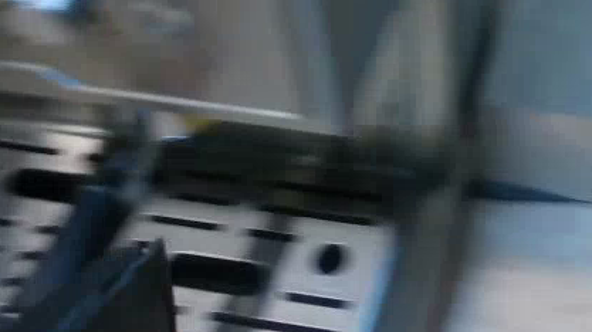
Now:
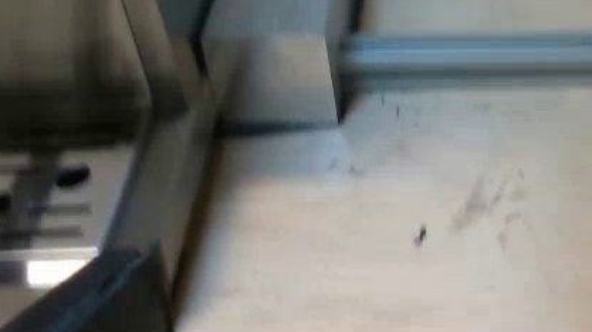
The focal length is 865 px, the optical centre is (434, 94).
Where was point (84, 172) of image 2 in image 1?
[344, 254]
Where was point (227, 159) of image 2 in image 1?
[475, 224]
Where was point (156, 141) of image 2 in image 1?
[416, 220]
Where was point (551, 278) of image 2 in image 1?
out of view
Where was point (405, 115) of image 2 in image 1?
out of view
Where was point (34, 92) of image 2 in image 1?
[294, 137]
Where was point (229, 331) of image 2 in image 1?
out of view
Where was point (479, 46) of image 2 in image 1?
out of view
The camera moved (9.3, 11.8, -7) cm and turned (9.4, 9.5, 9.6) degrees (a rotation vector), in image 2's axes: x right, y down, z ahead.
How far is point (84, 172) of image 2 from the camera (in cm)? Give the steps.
Same point in image 1: (344, 254)
Lens distortion: small
Without the rotation = (344, 254) rotated by (-9.4, -9.5, -9.6) degrees = (231, 440)
Shift in y = 440 - 172 = 268 px
Pixels from centre = 440 - 94 = 346 px
Depth = (focal length * move down - pixels from centre * move ahead) / shift = (865 * 11.8 - 346 * (-7)) / 268 = (10207 - (-2422)) / 268 = 12629 / 268 = 47.1 cm
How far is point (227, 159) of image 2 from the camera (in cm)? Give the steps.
Same point in image 1: (475, 224)
Lens distortion: small
Without the rotation = (475, 224) rotated by (-9.4, -9.5, -9.6) degrees = (365, 378)
Shift in y = 378 - 159 = 219 px
Pixels from centre = 378 - 94 = 284 px
Depth = (focal length * move down - pixels from centre * move ahead) / shift = (865 * 11.8 - 284 * (-7)) / 219 = (10207 - (-1988)) / 219 = 12195 / 219 = 55.7 cm
